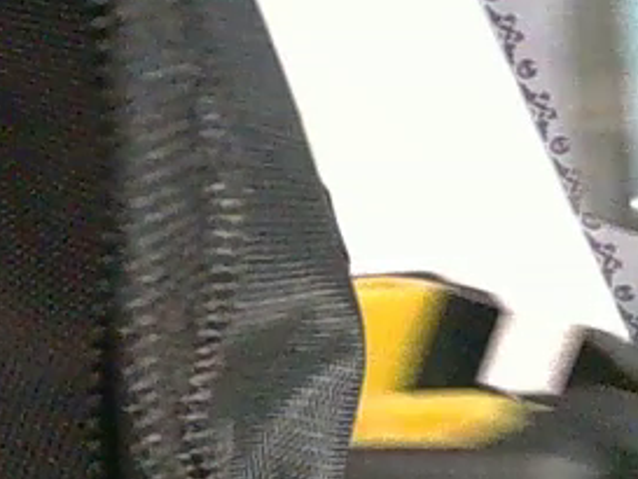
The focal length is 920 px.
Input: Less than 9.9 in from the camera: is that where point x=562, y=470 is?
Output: yes
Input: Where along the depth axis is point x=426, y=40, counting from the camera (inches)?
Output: around 21.9 in
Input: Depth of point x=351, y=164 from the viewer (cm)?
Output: around 49.2 cm
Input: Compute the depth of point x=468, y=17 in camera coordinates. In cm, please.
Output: around 59.0 cm
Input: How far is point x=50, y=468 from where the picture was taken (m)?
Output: around 0.110 m
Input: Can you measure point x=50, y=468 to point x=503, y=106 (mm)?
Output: around 519 mm
